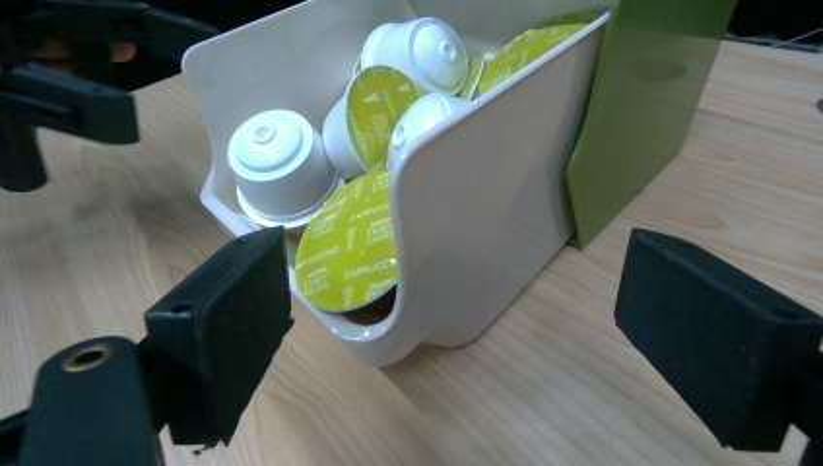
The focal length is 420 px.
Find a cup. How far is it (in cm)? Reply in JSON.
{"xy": [286, 177], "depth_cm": 17.1}
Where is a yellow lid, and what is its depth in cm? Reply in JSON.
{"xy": [346, 259], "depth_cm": 13.4}
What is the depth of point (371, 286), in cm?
12.4
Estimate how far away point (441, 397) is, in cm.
17.0
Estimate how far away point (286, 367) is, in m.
0.188
